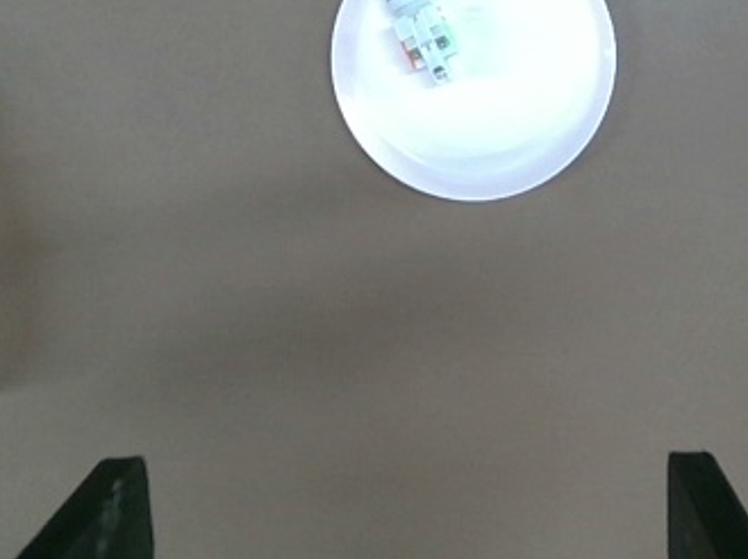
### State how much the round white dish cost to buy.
I can't tell what the dish cost from a photo.

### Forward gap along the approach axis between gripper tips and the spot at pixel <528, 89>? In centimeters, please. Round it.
roughly 43 cm

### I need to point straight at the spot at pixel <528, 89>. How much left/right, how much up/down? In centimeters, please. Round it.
right 6 cm and up 5 cm

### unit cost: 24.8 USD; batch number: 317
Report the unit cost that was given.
24.8 USD

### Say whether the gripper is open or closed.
It looks open.

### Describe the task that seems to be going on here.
The robot seems to be picking up or placing a small item at a round white dish, though the exact task isn't certain.

